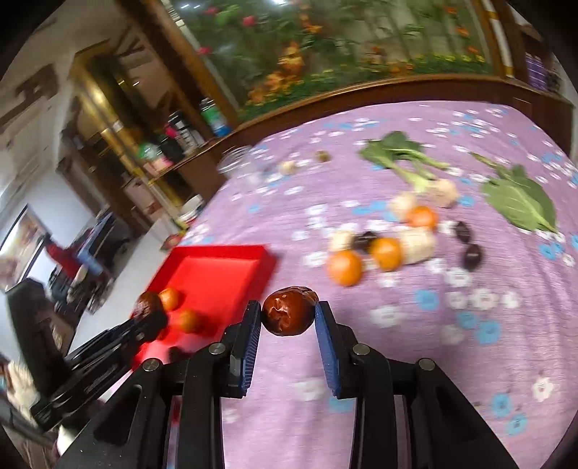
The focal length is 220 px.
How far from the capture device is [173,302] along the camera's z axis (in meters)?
0.309

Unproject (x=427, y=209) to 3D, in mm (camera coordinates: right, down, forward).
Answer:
(152, -43, 201)

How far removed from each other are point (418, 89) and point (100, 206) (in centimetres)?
516.4

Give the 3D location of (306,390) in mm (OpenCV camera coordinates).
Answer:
(18, 124, 165)

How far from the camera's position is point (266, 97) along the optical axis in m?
1.168

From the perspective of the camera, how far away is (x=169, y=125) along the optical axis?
1.534 metres

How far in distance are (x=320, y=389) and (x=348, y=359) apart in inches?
4.64

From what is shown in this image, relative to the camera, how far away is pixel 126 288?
7.553 feet

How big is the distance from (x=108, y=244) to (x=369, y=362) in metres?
4.375

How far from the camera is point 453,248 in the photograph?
0.185 meters

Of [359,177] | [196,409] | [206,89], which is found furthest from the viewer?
[206,89]

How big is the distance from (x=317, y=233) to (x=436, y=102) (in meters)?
0.539

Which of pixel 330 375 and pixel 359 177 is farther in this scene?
pixel 359 177

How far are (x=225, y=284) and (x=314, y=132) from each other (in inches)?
18.28

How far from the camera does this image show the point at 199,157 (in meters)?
1.430

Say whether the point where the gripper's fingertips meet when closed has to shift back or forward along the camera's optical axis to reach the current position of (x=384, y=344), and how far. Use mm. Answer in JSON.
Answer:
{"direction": "forward", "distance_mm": 35}

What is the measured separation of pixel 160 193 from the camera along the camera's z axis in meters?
1.912

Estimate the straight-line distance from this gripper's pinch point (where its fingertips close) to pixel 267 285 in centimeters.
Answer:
13.9

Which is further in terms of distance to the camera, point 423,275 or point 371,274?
point 371,274

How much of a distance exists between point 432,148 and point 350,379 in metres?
0.407

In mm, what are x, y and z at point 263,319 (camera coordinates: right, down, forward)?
(-12, 39, 118)

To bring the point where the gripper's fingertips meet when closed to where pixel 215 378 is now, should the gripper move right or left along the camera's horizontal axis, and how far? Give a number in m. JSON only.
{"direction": "left", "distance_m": 0.025}

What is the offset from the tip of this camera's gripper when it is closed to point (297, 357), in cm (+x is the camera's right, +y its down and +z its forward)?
(1.0, 6.6, 6.2)

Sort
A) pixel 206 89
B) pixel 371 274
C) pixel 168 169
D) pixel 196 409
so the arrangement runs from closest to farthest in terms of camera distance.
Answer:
1. pixel 196 409
2. pixel 371 274
3. pixel 206 89
4. pixel 168 169

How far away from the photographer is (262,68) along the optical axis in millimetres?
1022

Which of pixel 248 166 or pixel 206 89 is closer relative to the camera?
pixel 248 166

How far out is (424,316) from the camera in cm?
16.2
